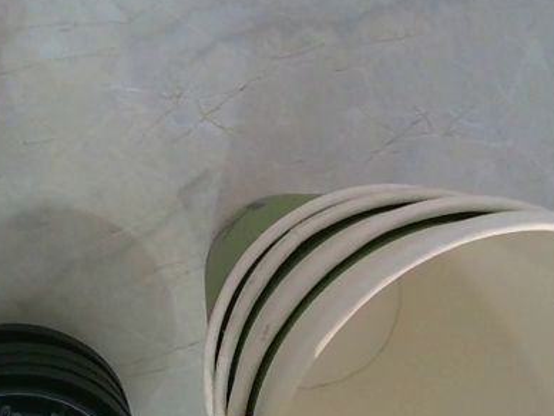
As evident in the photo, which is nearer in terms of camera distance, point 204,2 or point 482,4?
point 204,2

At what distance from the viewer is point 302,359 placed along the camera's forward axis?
0.269 feet

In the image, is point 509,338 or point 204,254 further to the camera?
point 204,254

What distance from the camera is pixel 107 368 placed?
0.211m

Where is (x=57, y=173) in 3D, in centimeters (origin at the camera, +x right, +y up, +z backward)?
(-8.8, 1.4, -22.1)

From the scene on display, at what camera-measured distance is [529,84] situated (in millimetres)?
269

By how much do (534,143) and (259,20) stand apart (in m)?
0.142

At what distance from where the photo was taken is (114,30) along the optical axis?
0.728 feet

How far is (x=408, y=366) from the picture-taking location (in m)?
0.165

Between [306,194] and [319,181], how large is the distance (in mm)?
10

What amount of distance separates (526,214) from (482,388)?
7.3 centimetres

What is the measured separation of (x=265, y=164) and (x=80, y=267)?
3.48 inches

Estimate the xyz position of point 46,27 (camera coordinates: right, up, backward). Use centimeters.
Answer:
(-8.9, 7.0, -21.6)

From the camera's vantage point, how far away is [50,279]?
223mm

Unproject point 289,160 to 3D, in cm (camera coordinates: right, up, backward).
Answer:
(0.5, 2.0, -24.4)

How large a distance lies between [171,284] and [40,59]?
10.4 centimetres

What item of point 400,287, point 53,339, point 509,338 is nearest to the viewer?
point 509,338

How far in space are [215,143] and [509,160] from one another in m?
0.139

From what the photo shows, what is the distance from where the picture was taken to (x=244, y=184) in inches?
9.43

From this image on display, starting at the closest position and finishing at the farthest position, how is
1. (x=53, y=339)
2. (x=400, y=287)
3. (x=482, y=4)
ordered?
(x=400, y=287) < (x=53, y=339) < (x=482, y=4)

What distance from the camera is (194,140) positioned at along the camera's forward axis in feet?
0.764

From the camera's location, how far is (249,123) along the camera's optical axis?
0.238 m

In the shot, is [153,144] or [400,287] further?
[153,144]
